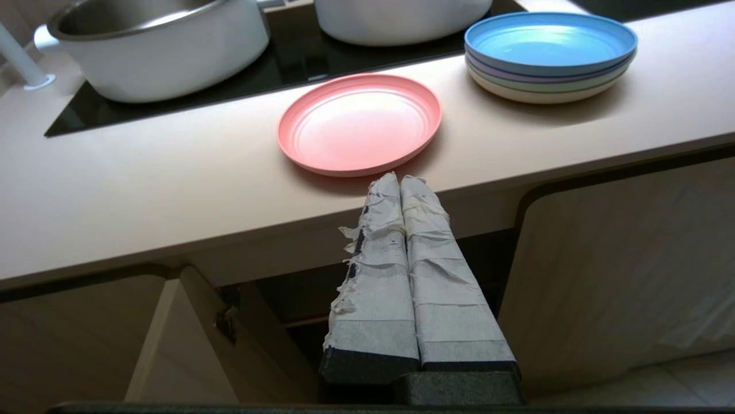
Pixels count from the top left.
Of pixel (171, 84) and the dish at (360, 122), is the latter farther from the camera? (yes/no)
No.
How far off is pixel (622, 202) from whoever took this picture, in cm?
42.5cm.
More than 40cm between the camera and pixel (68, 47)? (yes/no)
Yes.
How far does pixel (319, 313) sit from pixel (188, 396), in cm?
37.6cm.
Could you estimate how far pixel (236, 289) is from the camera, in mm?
490mm.
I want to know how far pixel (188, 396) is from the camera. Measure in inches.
14.7in.
